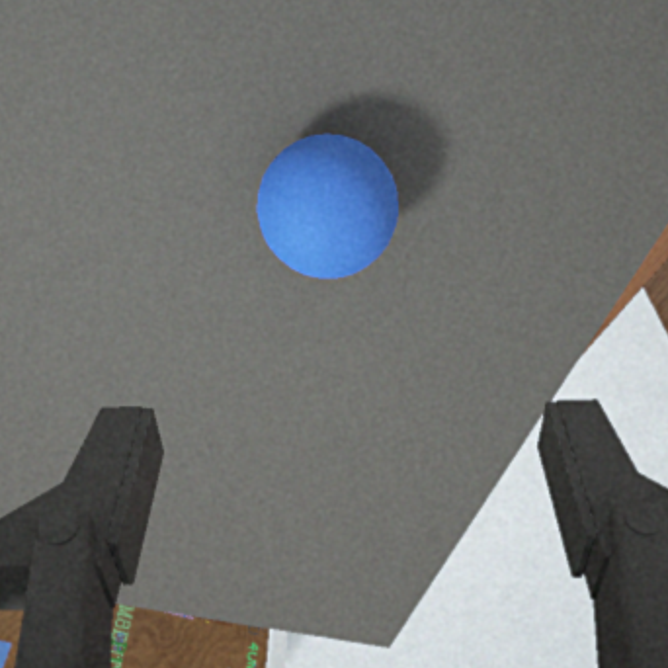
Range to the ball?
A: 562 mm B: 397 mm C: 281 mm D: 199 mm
C
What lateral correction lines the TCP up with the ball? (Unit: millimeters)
Left: 6 mm.
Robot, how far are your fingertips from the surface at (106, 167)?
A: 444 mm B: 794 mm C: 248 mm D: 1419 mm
C
